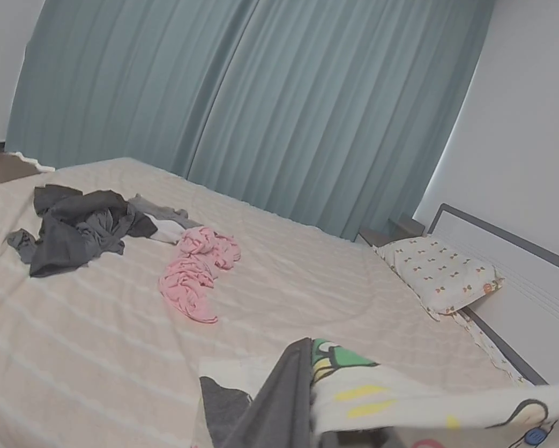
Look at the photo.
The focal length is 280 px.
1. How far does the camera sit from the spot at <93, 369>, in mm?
374 mm.
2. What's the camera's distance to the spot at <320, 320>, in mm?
749 mm.
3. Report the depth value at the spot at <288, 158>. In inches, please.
71.5 in.
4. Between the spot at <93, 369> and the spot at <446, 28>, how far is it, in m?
2.523 m.
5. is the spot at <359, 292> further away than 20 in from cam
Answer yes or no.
Yes.
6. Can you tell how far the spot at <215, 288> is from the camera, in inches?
28.8 in.
